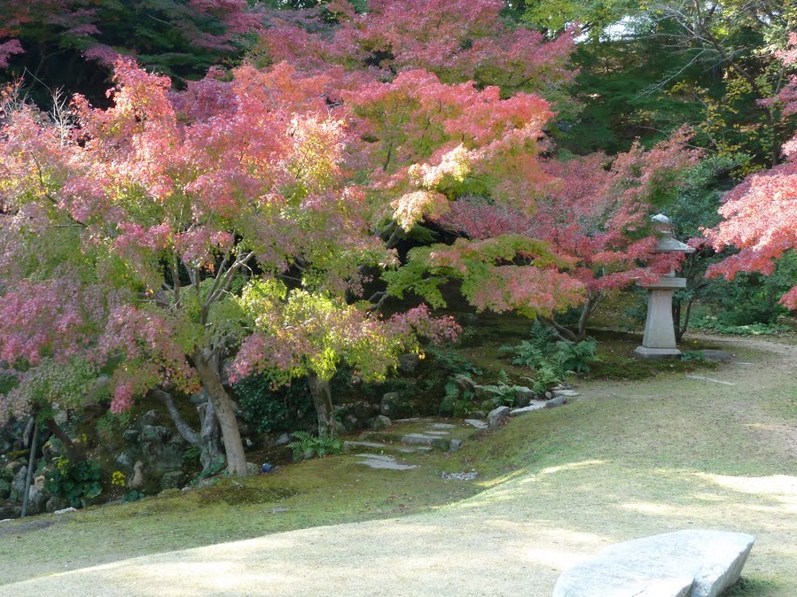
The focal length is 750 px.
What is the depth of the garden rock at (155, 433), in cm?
987.5
